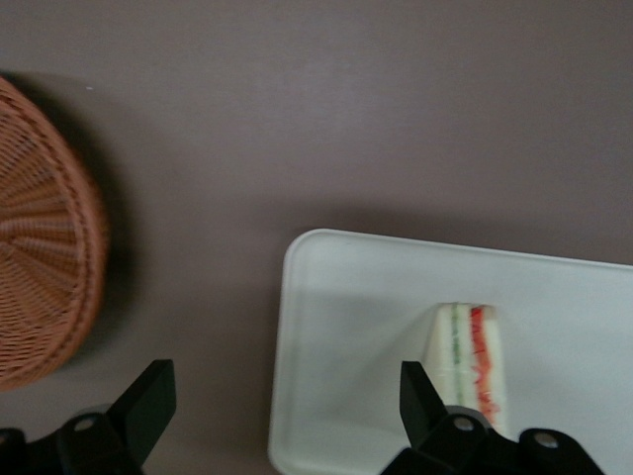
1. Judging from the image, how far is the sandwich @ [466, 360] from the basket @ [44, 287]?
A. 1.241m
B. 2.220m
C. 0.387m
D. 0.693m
C. 0.387m
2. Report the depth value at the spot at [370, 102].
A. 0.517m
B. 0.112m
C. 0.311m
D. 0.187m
C. 0.311m
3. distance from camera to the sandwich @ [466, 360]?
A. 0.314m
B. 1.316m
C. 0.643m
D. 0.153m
A. 0.314m
